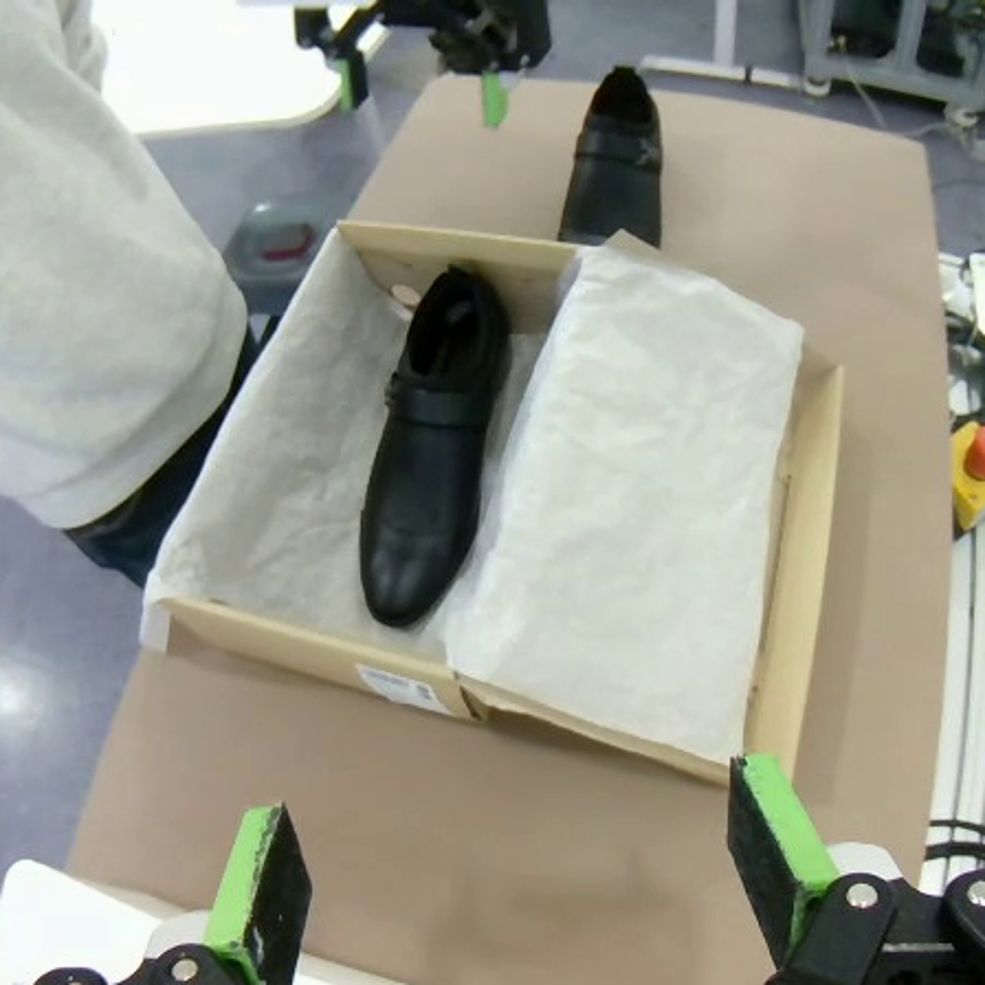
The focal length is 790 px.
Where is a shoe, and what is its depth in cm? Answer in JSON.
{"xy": [423, 489], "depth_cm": 56.9}
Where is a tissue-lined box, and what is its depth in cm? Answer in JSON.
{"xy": [258, 566], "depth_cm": 60.1}
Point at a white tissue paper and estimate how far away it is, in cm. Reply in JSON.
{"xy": [614, 610], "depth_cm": 49.3}
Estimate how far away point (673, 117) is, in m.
0.774
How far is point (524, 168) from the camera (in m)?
0.758
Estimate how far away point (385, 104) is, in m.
2.138
